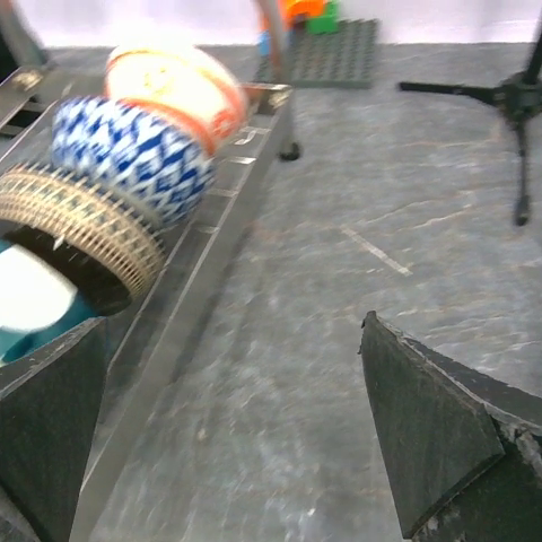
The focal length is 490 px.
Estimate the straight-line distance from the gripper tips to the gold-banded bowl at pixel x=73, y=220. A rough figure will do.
roughly 14 cm

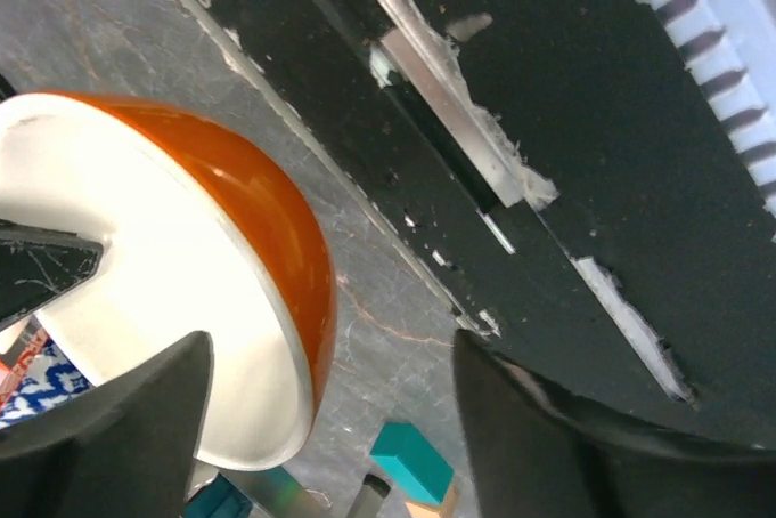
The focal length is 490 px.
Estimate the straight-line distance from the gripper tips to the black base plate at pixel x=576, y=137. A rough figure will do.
roughly 9 cm

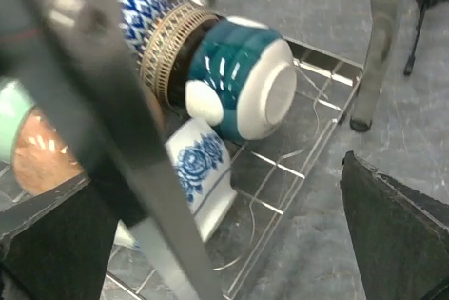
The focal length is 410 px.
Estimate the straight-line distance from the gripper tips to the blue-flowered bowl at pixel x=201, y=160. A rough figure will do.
roughly 16 cm

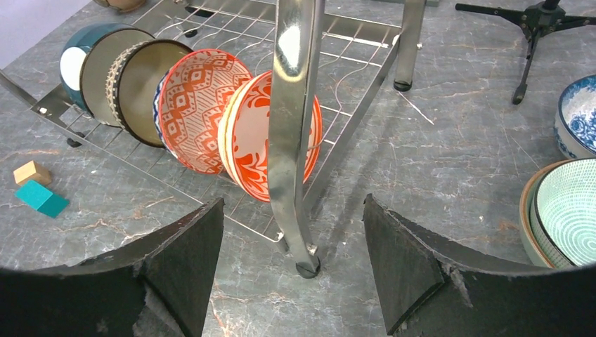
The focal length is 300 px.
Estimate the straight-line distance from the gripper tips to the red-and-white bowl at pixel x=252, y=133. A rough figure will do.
roughly 10 cm

